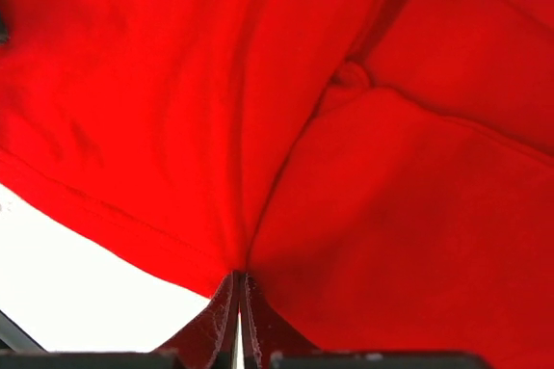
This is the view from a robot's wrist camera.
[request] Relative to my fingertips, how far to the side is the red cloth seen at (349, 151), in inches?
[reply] 1.4 in to the right
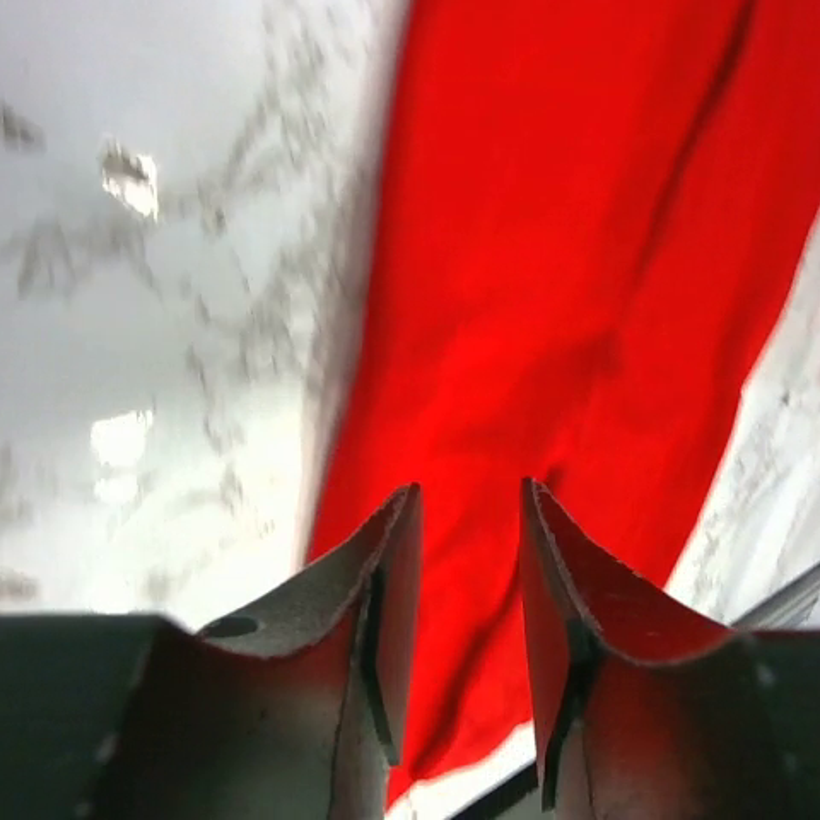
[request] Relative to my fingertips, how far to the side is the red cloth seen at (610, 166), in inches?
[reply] 1.7 in to the right
